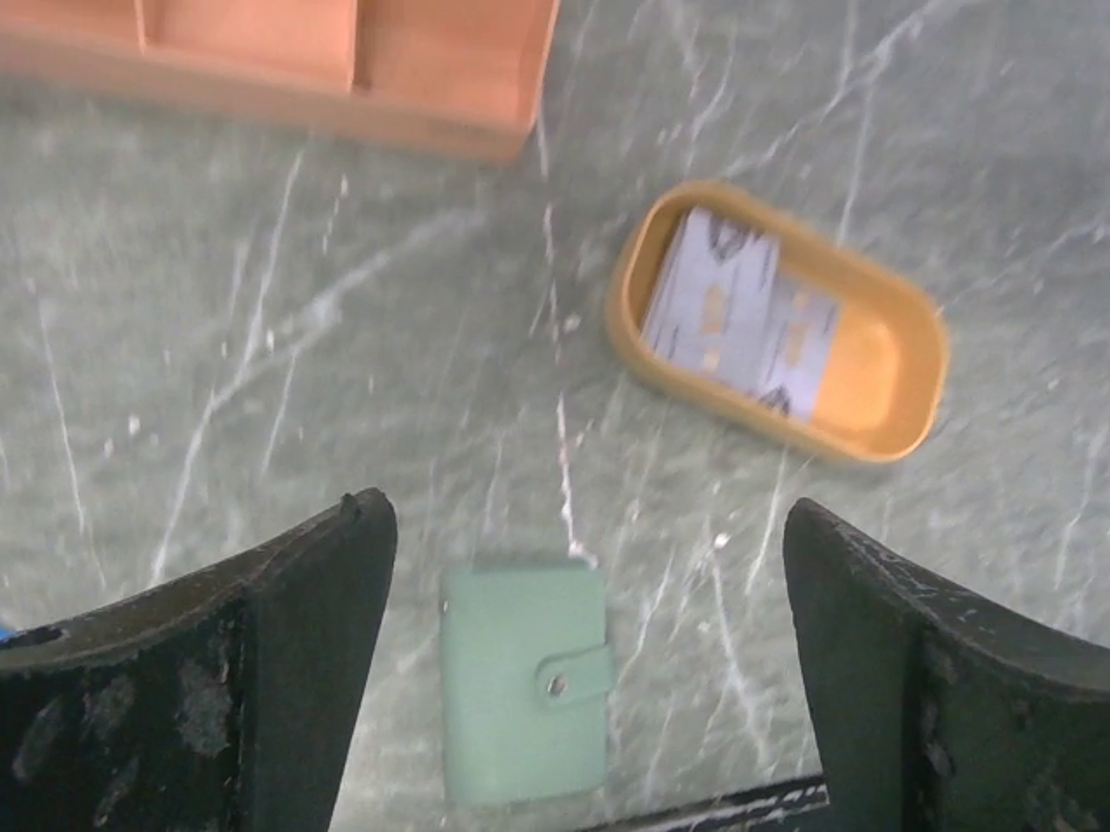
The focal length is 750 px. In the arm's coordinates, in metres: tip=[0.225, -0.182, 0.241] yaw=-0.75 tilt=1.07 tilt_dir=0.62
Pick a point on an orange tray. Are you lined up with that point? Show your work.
Orange tray: at (869, 423)
Going straight down, the gripper lands at: (441, 521)
Error right in the image ~ 0.243 m
Error up in the image ~ 0.061 m
Image right, in the arm's axes = (cos(yaw), sin(yaw)) = (cos(-0.75), sin(-0.75)) = (0.732, -0.682)
Image up, in the arm's axes = (-sin(yaw), cos(yaw)) = (0.682, 0.732)
Move = error right * image right + error up * image up = 0.243 * (0.732, -0.682) + 0.061 * (0.682, 0.732) = (0.219, -0.121) m
New position = tip + move = (0.225, -0.182) + (0.219, -0.121) = (0.444, -0.303) m
Length of the move = sqrt(0.219**2 + (-0.121)**2) = 0.250 m
Lined up (within 0.02 m)? 0.250 >= 0.02, so no
